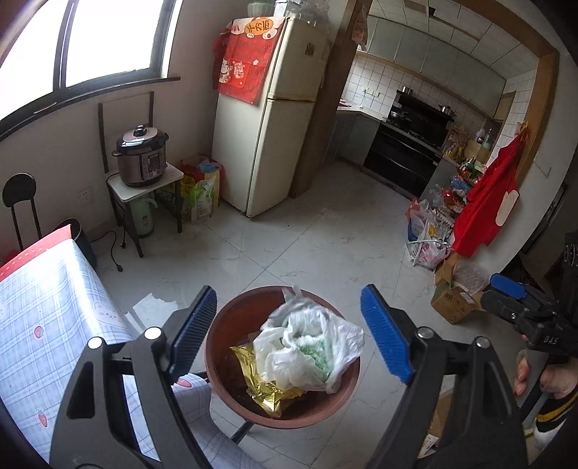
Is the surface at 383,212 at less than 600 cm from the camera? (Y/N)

Y

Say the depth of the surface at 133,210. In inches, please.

41.9 in

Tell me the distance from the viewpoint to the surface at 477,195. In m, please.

1.181 m

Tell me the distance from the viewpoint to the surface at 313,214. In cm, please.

186.1 cm

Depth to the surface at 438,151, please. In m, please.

2.190 m

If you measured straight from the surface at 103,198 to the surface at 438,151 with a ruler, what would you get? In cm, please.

335.7 cm

